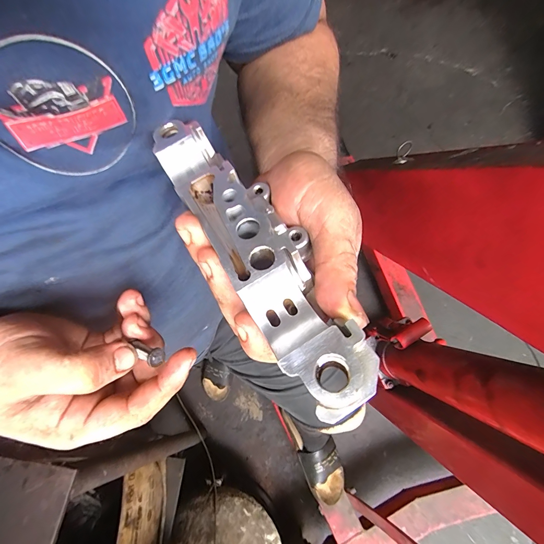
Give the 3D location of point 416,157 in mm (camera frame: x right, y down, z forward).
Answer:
(195, -153, 416)

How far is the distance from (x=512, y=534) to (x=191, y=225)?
1.496 m

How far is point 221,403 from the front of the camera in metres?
1.176

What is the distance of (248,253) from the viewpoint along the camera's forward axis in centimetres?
13.9

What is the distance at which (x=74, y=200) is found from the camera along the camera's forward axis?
0.673 ft

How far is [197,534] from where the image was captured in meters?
0.817

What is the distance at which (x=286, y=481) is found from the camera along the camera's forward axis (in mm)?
1077

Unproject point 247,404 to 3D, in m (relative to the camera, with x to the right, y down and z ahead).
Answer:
(-0.092, 0.506, 1.179)

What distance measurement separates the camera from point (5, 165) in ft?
0.542

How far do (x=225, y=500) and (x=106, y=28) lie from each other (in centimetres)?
106.9

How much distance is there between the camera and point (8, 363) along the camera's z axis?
5.95 inches

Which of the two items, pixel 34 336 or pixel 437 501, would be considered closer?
pixel 34 336

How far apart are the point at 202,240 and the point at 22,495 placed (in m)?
0.498

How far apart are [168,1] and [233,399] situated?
3.992ft

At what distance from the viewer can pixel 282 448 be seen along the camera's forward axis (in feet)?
3.655

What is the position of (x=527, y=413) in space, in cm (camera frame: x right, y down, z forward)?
(25.1, 13.9, 30.5)

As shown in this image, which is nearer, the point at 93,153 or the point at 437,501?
the point at 93,153

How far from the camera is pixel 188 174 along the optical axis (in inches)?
7.79

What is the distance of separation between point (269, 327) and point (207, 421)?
117.2cm

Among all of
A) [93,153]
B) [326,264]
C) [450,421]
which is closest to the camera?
[326,264]

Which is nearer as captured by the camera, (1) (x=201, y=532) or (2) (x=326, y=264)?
(2) (x=326, y=264)

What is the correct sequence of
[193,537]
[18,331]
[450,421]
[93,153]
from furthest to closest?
[193,537]
[450,421]
[93,153]
[18,331]

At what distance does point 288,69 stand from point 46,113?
183 mm
